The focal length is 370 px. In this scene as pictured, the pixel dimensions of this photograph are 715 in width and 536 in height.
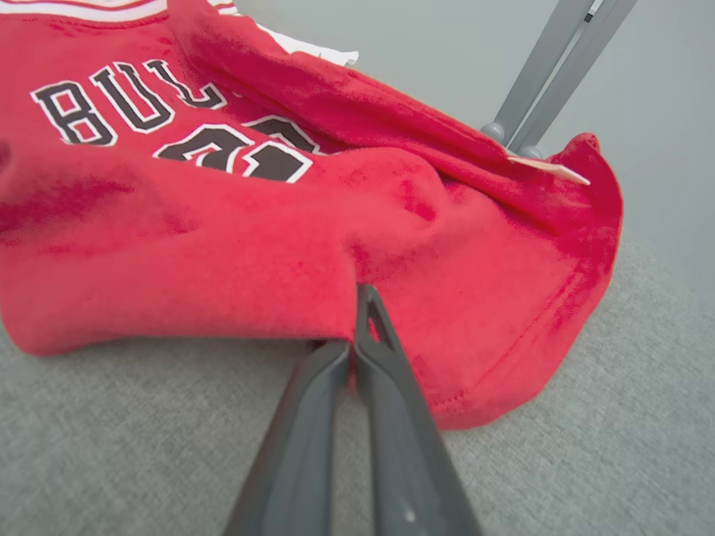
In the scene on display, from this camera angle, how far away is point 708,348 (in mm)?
199

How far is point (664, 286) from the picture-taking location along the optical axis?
225mm

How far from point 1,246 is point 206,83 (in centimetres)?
13.7

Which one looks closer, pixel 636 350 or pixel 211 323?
pixel 211 323

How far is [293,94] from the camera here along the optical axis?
18.1 centimetres

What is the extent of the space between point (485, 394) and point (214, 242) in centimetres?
10.3

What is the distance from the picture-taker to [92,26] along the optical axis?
22.4 centimetres

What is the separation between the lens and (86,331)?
0.11 m

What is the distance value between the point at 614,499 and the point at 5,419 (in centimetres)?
20.3

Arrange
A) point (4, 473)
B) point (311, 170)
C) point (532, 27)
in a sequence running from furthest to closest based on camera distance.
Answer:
point (532, 27)
point (311, 170)
point (4, 473)

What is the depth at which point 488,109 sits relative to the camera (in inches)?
22.12

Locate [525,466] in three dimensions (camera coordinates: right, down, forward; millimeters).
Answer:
(59, 70, 131)

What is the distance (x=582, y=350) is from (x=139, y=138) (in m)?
0.23

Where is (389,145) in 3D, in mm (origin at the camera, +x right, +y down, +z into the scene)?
(16, -61, 182)

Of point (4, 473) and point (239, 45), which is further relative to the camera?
point (239, 45)

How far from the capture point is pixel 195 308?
0.326 feet

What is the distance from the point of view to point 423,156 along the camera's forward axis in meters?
0.18

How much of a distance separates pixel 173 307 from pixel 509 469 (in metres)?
0.12

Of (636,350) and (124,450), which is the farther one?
(636,350)

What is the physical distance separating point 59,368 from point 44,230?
0.167 ft

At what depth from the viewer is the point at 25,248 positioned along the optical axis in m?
0.12

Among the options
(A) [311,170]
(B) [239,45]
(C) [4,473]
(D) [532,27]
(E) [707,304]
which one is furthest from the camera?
(D) [532,27]

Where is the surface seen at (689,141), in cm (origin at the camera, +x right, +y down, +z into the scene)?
(38.8, -14.9, 43.6)
